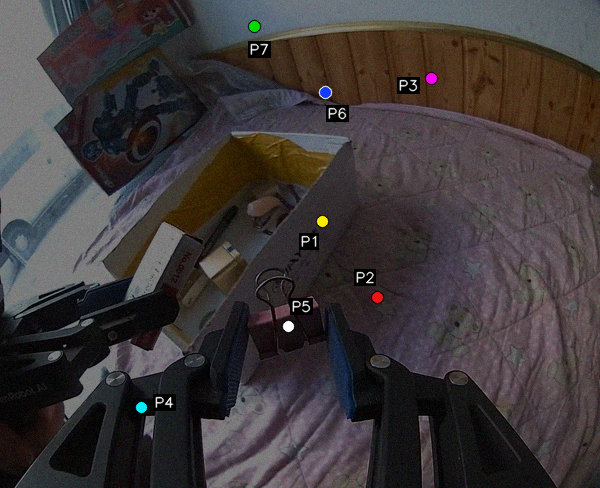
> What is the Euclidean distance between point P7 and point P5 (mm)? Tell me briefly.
A straight line from point P7 to point P5 would be 831 millimetres long.
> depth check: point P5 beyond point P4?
Yes.
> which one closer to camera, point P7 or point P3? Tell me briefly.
Of point P3 and point P7, the one nearer the lens is point P3.
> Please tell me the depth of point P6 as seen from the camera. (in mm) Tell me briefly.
From where the picture was taken, point P6 is about 669 millimetres away.
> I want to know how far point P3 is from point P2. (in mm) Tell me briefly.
Point P3 and point P2 sit about 509 millimetres from each other.
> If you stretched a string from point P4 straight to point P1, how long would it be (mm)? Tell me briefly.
The 3D distance between point P4 and point P1 comes to 267 millimetres.
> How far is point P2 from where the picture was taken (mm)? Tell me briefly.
Point P2 sits 307 millimetres from the camera.
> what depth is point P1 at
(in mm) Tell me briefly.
The depth of point P1 is 305 millimetres.
